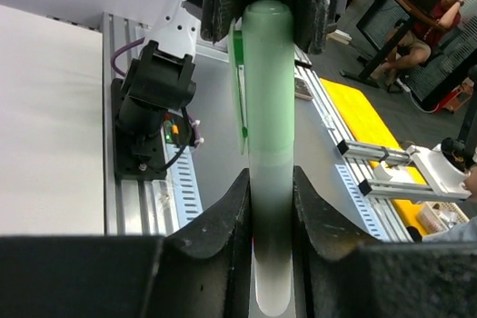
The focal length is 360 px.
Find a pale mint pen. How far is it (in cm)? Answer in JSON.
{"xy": [267, 19], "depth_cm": 8.7}
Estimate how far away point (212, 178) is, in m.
0.57
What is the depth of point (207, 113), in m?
0.68
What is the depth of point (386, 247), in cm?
3.4
